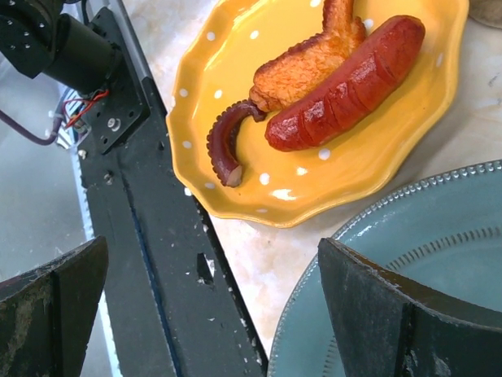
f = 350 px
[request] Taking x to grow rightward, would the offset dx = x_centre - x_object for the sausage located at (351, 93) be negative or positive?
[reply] Negative.
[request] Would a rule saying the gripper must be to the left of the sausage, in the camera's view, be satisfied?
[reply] Yes.
